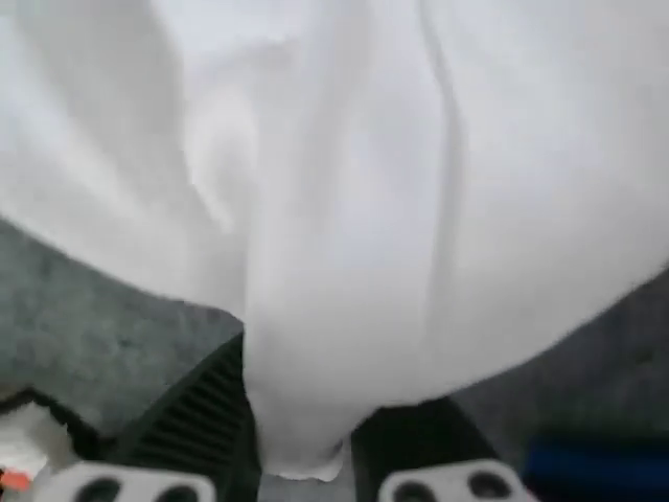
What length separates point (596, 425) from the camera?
132mm

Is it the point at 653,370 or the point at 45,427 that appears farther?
the point at 45,427

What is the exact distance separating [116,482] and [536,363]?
0.10 m

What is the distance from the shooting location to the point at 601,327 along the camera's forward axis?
10.9 centimetres

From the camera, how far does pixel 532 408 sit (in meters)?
0.13

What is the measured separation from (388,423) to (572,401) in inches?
2.38

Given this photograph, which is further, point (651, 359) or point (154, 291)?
point (154, 291)

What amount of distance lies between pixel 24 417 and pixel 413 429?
21.2 cm

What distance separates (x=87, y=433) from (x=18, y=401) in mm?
36

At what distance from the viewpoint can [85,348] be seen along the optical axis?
181 mm

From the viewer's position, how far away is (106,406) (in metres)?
0.21

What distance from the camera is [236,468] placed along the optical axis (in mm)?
82

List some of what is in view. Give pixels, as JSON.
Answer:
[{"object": "white shirt", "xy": [345, 209]}]

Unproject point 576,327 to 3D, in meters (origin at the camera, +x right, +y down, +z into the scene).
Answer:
(0.054, 0.018, 0.111)

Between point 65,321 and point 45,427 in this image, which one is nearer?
point 65,321

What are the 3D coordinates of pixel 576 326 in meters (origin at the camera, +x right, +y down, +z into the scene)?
(0.054, 0.018, 0.111)

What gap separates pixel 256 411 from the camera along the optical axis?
0.10 metres

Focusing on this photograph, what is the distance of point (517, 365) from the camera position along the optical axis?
0.409 ft
